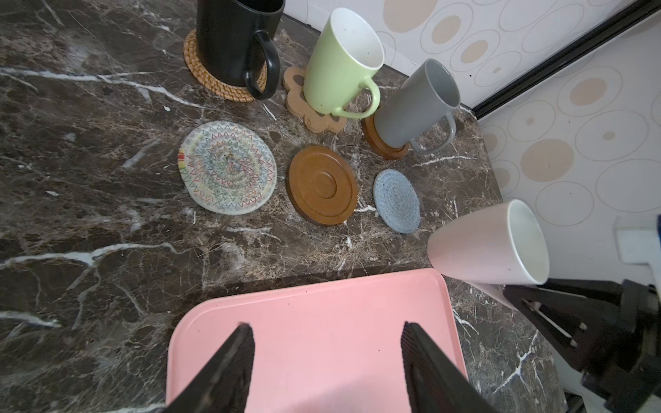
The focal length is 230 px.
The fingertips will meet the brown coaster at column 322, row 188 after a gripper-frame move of 0.4 cm left, 3.5 cm down and 23.7 cm forward.
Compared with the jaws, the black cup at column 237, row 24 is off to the left.
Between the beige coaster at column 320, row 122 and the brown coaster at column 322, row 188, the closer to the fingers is the brown coaster.
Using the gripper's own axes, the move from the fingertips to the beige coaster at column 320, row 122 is 0.7 cm left, 3.7 cm up and 30.9 cm forward.
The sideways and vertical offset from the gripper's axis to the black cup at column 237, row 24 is 8.6 cm left and 13.6 cm up.
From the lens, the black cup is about 23.0 cm away.
